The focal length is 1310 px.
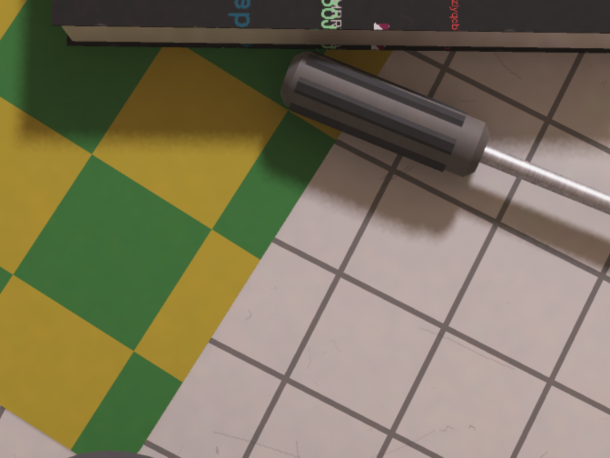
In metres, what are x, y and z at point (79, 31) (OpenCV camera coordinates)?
(-0.077, -0.067, 0.449)

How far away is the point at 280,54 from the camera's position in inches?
18.18

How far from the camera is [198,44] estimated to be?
0.462 m

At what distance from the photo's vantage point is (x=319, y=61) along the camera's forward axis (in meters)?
0.441

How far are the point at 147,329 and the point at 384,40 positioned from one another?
0.129m

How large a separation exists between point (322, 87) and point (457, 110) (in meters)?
0.047

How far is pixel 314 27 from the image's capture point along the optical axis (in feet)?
1.425

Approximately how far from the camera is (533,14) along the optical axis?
17.09 inches

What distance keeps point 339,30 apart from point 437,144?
51 mm

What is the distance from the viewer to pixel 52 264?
45.5 cm

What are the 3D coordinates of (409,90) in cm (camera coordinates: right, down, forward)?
(3.6, -4.7, 44.8)

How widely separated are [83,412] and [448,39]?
0.587 feet

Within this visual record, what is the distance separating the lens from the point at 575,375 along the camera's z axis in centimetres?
44.8

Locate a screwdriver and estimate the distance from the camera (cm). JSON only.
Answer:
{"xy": [434, 134], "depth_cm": 43.6}

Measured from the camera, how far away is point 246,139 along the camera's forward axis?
459 mm
